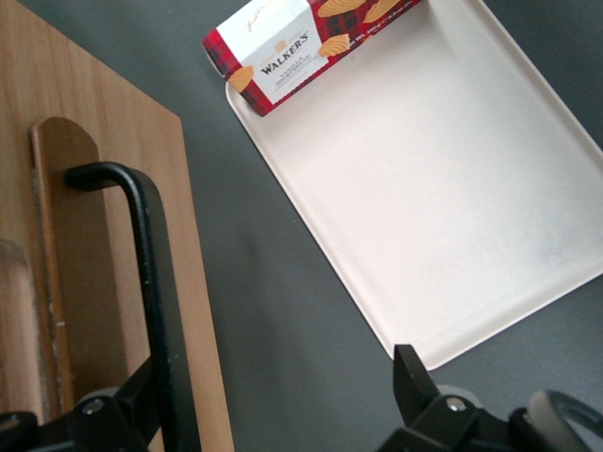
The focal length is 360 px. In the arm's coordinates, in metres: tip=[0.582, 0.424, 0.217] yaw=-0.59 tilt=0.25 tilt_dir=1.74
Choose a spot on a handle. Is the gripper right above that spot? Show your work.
Handle: at (154, 300)
Where the gripper would land: (337, 287)
Error right in the picture: about -0.033 m
Error up in the picture: about 0.027 m, ignoring height (the point only appears below the landing spot because of the viewpoint)
Picture right, in the arm's axes = (cos(yaw), sin(yaw)) = (cos(-0.59), sin(-0.59)) = (0.831, -0.556)
Picture up, in the arm's axes = (-sin(yaw), cos(yaw)) = (0.556, 0.831)
Move = error right * picture right + error up * picture up = -0.033 * (0.831, -0.556) + 0.027 * (0.556, 0.831) = (-0.012, 0.041) m
New position = tip + move = (0.582, 0.424) + (-0.012, 0.041) = (0.570, 0.465) m
Length of the move = sqrt((-0.012)^2 + 0.041^2) = 0.043 m
Lined up (within 0.02 m)? 0.043 >= 0.02, so no
